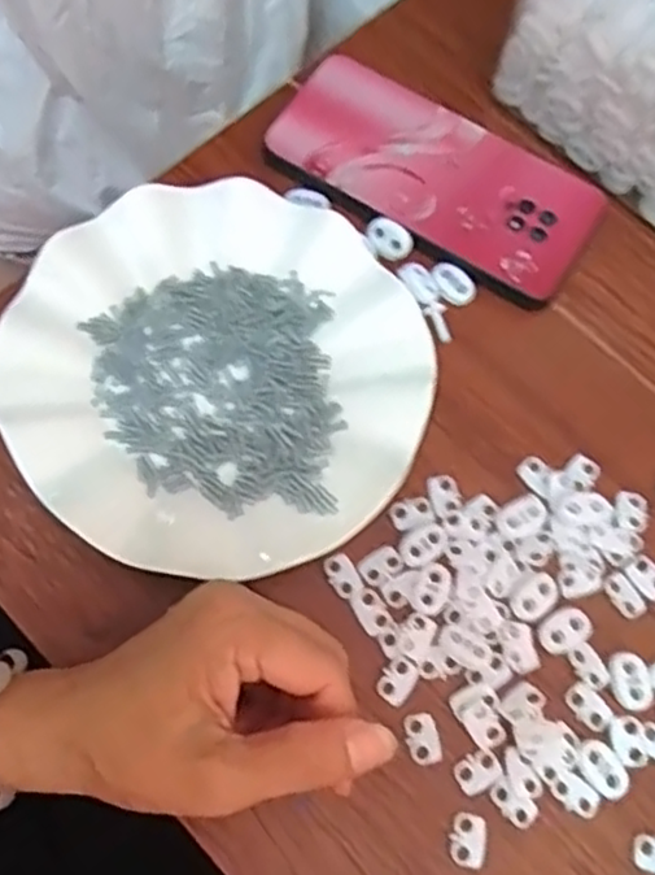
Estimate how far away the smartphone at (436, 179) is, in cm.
40.8
